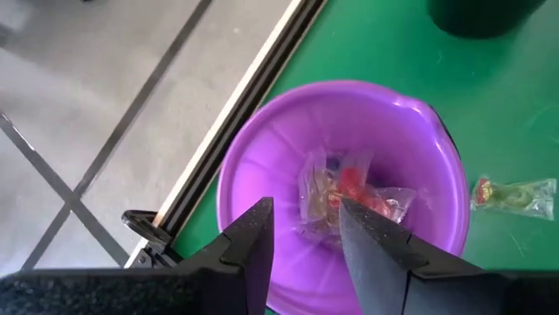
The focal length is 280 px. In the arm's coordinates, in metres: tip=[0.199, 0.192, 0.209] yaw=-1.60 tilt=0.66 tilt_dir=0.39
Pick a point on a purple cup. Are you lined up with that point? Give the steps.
Purple cup: pixel (409, 157)
Where the gripper would land if it went straight down: (352, 224)
Gap right in the image ≈ 0.054 m
Gap up in the image ≈ 0.049 m
Image right, in the arm's axes = (cos(yaw), sin(yaw)) = (cos(-1.60), sin(-1.60)) = (-0.029, -1.000)
Image up, in the arm's axes = (-sin(yaw), cos(yaw)) = (1.000, -0.029)
Move = gap right × image right + gap up × image up = 0.054 × (-0.029, -1.000) + 0.049 × (1.000, -0.029) = (0.047, -0.055) m
New position = tip + move = (0.199, 0.192) + (0.047, -0.055) = (0.246, 0.137) m
Distance to move = √(0.047² + (-0.055)²) = 0.072 m
Lined up (within 0.02 m)? 0.072 ≥ 0.02, so no
